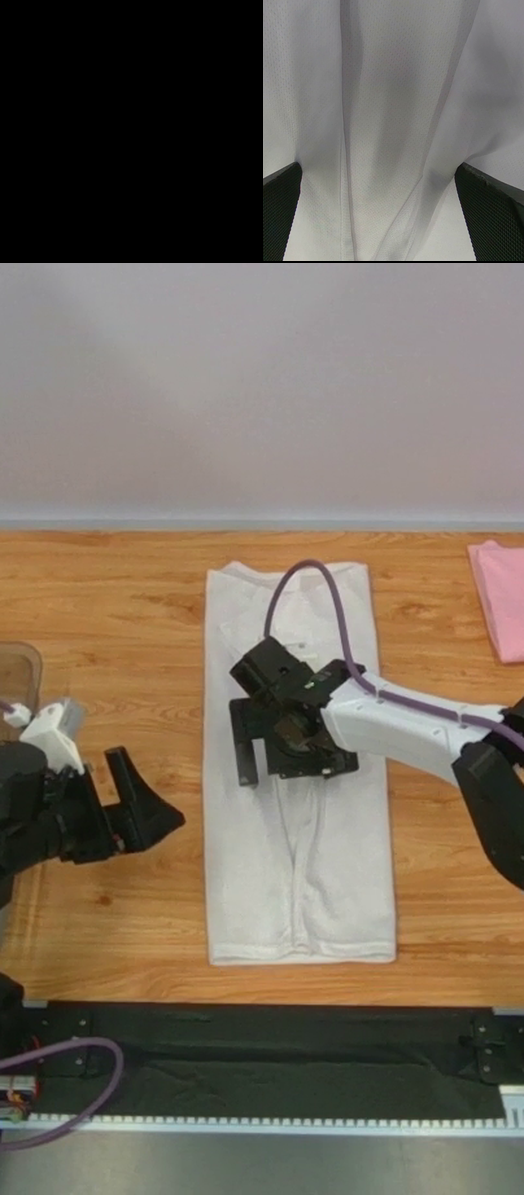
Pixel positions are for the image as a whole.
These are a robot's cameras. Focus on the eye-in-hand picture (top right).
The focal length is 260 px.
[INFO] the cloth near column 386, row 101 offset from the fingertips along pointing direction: 14 mm
